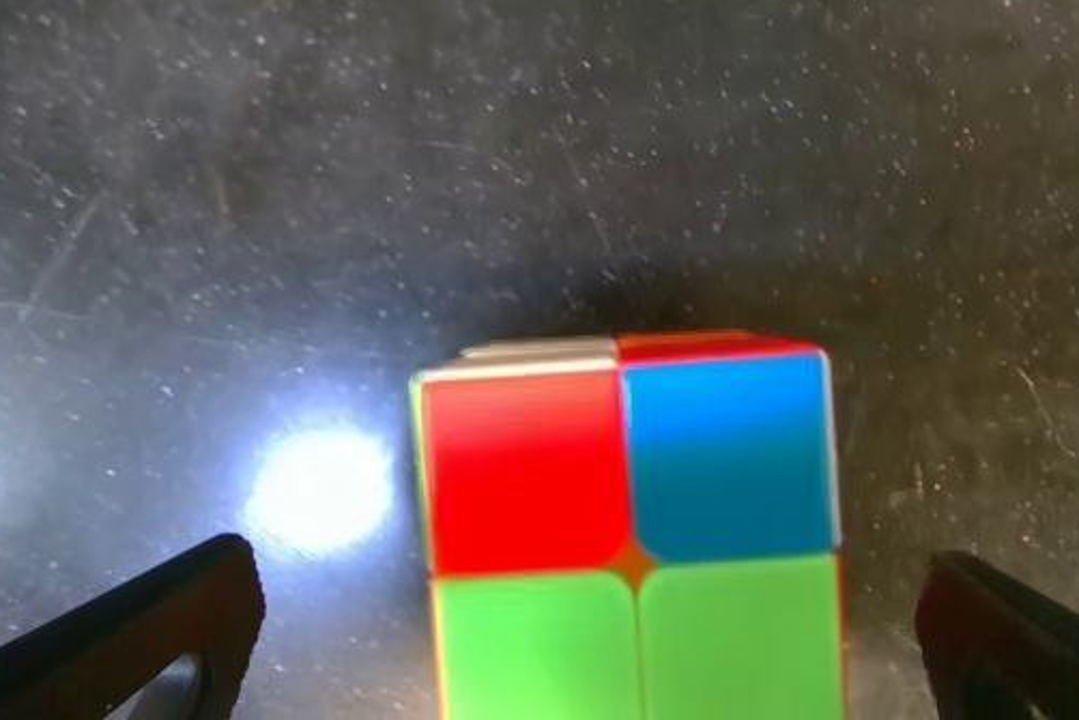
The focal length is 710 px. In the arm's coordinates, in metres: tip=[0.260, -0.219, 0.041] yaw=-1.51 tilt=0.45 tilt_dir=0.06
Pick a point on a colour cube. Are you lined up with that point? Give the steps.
Colour cube: pixel (626, 527)
Spot straight below the gripper: (591, 556)
Error right in the image ≈ 0.004 m
Error up in the image ≈ 0.009 m
Image right, in the arm's axes = (cos(yaw), sin(yaw)) = (cos(-1.51), sin(-1.51)) = (0.061, -0.998)
Image up, in the arm's axes = (-sin(yaw), cos(yaw)) = (0.998, 0.061)
Move = error right × image right + error up × image up = 0.004 × (0.061, -0.998) + 0.009 × (0.998, 0.061) = (0.009, -0.003) m
Target = tip + move = (0.260, -0.219) + (0.009, -0.003) = (0.269, -0.222) m
Distance to move = √(0.009² + (-0.003)²) = 0.009 m
Lined up (within 0.02 m)? 0.009 < 0.02, so yes
